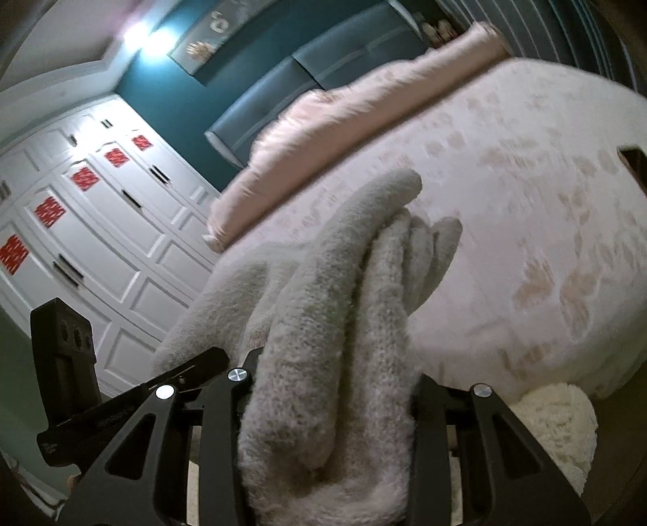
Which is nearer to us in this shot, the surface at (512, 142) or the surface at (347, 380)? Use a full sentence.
In this photo, of the surface at (512, 142) and the surface at (347, 380), the one closer to the camera is the surface at (347, 380).

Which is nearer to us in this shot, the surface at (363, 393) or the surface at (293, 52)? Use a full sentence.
In this photo, of the surface at (363, 393) and the surface at (293, 52), the one closer to the camera is the surface at (363, 393).

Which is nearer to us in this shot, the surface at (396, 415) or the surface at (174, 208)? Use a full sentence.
In this photo, of the surface at (396, 415) and the surface at (174, 208), the one closer to the camera is the surface at (396, 415).

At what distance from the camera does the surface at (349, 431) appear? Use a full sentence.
The camera is separated from the surface at (349, 431) by 65 millimeters.

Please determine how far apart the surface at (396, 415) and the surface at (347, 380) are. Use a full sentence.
The surface at (396, 415) and the surface at (347, 380) are 21 millimeters apart.

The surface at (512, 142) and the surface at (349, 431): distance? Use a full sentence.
distance from the surface at (512, 142) to the surface at (349, 431) is roughly 530 millimeters

